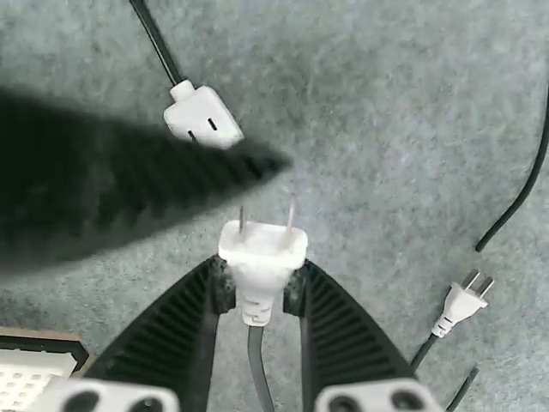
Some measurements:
Tell me the distance between the camera and the spot at pixel (215, 269). Give it in inches.
Answer:
4.8
Checking: how far is the spot at pixel (203, 299) from the spot at pixel (24, 379)? Give it in inches.
Answer:
8.6
Depth estimate for the white two-prong plug at (262, 244), please. Give it in inches.
Answer:
5.1
Camera-to-white outlet socket at (202, 115) range? Give it in inches.
Answer:
8.4
Estimate depth: the spot at pixel (108, 33). Give it in inches.
Answer:
8.0
What is the depth value of the spot at pixel (421, 284)? Give it in inches.
Answer:
10.7
